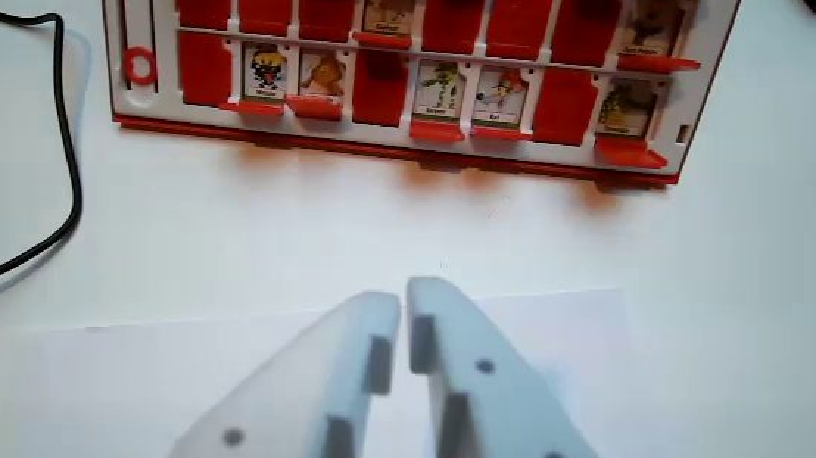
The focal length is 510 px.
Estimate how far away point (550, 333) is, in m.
0.246
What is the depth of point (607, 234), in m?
0.266
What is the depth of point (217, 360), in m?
0.243
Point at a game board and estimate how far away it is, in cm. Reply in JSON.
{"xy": [411, 146], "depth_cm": 27.8}
